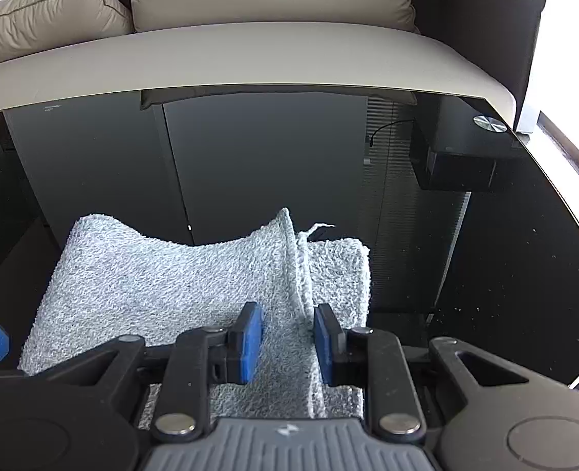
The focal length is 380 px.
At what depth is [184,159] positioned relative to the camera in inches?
12.06

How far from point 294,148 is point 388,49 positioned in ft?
1.810

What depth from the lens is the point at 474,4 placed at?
701 mm

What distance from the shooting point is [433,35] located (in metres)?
1.018

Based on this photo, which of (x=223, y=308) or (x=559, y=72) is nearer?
(x=223, y=308)

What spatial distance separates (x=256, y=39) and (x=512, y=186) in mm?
701

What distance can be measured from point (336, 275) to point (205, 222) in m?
0.109

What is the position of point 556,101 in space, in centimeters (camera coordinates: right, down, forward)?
(109.2, -54.1, 120.2)

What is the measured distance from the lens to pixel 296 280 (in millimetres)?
159

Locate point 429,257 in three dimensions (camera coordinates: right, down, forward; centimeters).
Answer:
(8.2, 1.3, 21.4)

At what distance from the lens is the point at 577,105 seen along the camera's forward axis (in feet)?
3.522

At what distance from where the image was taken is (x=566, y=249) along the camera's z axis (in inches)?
8.35

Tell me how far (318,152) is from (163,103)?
0.216m

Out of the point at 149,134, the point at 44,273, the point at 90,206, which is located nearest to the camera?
the point at 44,273

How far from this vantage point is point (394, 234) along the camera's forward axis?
0.230 metres

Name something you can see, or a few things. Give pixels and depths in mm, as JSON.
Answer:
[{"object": "glossy black counter", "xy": [271, 167], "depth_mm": 291}, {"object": "sofa", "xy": [240, 49], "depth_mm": 709}]

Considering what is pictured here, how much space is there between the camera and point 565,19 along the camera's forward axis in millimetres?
941

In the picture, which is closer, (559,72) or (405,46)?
(405,46)
